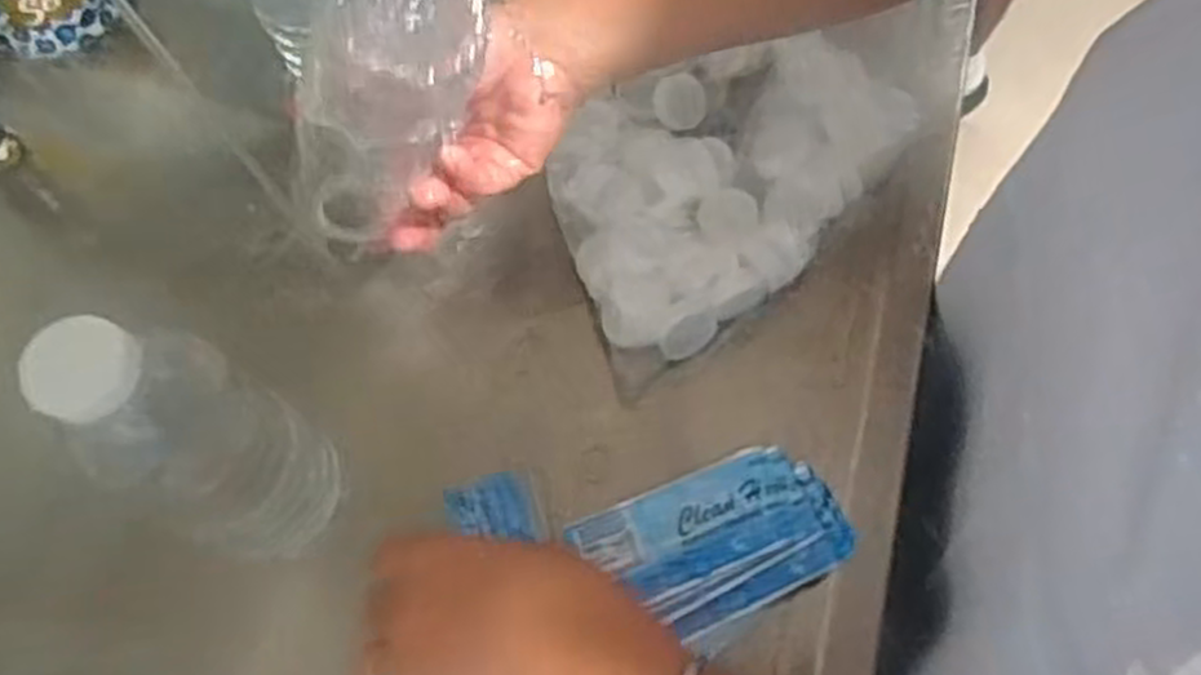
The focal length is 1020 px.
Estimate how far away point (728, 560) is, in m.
0.48
